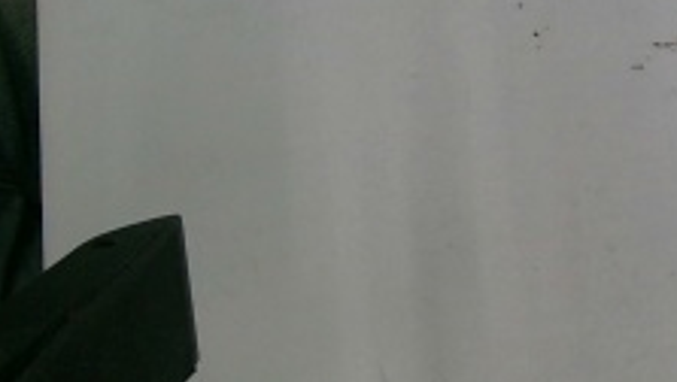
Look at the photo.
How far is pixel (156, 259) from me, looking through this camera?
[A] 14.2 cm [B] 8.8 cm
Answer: [B]
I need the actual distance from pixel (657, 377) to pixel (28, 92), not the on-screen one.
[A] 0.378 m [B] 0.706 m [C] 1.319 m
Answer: [A]
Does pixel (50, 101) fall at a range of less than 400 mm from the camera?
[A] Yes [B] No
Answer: [A]
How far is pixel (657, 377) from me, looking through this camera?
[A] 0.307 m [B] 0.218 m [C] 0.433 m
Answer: [B]
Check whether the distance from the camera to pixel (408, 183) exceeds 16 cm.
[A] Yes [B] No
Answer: [A]
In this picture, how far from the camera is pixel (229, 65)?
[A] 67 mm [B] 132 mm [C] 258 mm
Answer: [C]
